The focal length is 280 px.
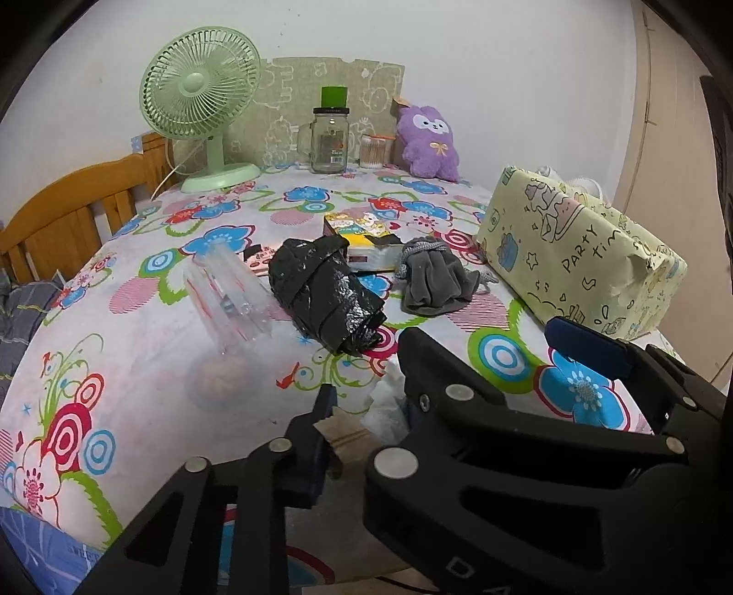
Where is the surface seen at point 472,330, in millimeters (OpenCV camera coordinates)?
(70, 7, 184)

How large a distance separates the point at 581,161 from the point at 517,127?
373mm

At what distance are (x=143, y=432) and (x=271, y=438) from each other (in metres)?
0.074

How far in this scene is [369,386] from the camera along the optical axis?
144 mm

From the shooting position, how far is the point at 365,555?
0.080 meters

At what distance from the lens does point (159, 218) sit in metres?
0.321

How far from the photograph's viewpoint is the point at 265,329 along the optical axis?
0.168 m

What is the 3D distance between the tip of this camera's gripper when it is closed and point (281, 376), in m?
0.048

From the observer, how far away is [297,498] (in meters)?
0.063

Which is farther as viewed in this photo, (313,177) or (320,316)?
(313,177)

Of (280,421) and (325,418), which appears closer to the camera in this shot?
(325,418)

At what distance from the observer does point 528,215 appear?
18.7cm

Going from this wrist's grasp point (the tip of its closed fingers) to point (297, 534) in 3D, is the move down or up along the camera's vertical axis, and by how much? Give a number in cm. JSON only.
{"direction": "down", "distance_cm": 4.8}

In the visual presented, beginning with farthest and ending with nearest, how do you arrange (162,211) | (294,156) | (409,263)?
(294,156) → (162,211) → (409,263)

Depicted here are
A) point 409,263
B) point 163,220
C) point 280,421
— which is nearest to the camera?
point 280,421

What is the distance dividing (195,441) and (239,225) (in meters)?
0.256

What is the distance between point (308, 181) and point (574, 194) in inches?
16.32

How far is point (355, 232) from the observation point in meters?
0.218

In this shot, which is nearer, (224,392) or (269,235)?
(224,392)

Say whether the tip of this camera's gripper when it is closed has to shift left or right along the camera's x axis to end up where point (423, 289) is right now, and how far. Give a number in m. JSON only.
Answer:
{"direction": "right", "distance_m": 0.035}

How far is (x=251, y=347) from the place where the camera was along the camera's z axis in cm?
15.6

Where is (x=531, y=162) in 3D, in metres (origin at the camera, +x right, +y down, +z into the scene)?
(0.535, -0.522, 0.710)

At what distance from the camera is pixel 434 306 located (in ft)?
0.601

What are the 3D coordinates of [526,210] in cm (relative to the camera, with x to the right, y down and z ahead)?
(12.6, -8.8, 18.9)

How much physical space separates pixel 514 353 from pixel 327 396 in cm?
12.9

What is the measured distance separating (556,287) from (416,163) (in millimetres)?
479

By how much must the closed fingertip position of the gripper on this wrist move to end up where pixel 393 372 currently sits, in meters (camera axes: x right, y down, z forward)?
(0.014, -0.006, 0.022)
